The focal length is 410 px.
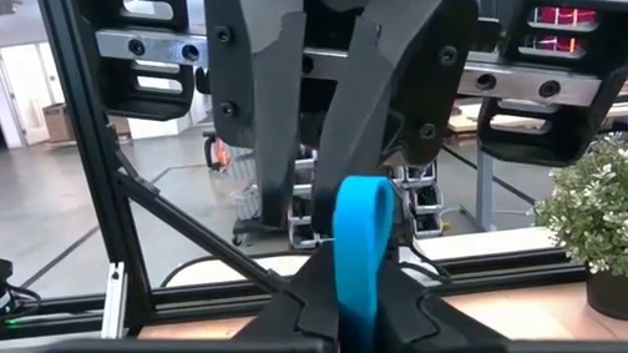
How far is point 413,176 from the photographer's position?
219.5cm

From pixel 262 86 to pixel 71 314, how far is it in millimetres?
646

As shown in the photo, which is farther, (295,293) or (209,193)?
(209,193)

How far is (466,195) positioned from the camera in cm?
298.4

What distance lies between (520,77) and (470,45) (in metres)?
0.028

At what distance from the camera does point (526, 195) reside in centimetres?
293.8

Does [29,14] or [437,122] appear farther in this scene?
[29,14]

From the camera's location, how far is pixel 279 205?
106mm

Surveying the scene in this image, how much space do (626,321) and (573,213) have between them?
161 mm

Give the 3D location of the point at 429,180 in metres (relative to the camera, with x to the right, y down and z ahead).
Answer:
(0.624, 0.022, 2.214)

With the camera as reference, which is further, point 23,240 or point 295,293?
point 23,240

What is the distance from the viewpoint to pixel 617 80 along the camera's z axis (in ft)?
0.418

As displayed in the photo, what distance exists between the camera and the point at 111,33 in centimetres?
13.7

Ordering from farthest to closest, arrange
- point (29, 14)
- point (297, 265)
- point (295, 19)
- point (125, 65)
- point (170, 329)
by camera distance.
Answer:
point (29, 14) > point (297, 265) > point (170, 329) > point (125, 65) > point (295, 19)

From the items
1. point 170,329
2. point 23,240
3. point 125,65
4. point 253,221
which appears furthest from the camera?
point 23,240

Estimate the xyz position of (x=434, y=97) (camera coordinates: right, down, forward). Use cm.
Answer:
(3.6, -2.4, 12.4)

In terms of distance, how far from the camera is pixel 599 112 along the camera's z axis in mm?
133

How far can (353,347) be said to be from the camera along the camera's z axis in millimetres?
72

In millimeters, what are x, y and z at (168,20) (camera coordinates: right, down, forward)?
(-51, -55, 141)

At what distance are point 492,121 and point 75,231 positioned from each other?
12.033 feet

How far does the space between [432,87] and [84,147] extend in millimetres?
494

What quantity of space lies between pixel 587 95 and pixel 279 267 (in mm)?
606

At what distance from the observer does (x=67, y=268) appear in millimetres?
2541
